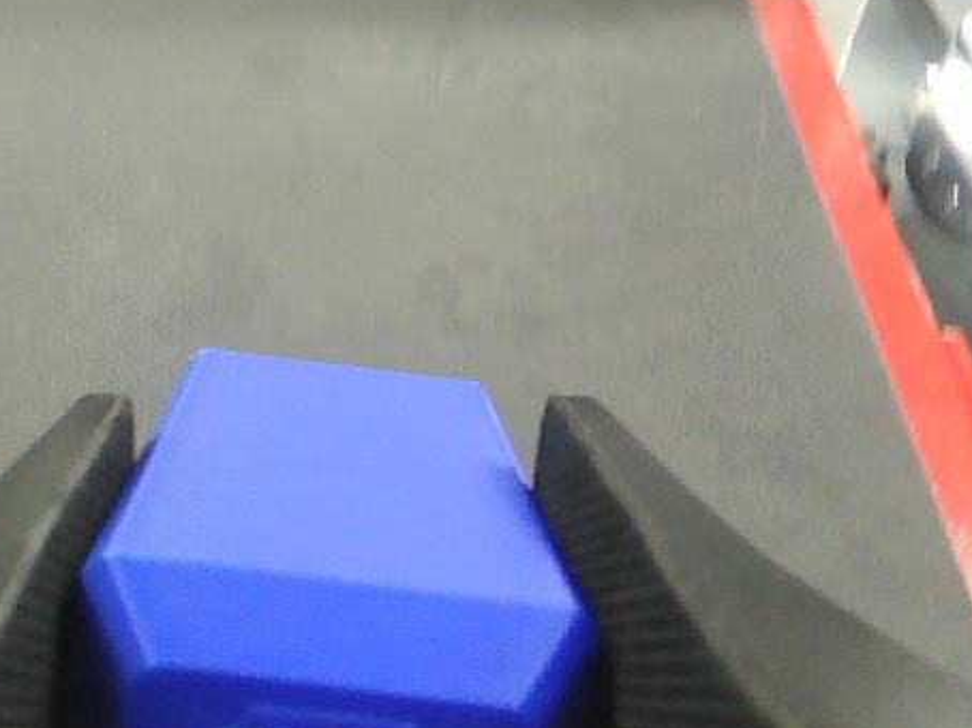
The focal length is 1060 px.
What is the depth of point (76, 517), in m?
0.096
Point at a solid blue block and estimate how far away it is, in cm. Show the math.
Pixel: (326, 577)
Endpoints: (93, 554), (555, 554)
Apparent size = 555 - 93 = 462 px
Actual size: about 4.2 cm
Distance from the camera = focal length * actual size / apparent size = 1060 * 4.2 / 462 = 9.6 cm
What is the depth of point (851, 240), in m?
0.503
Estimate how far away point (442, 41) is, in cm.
62.3
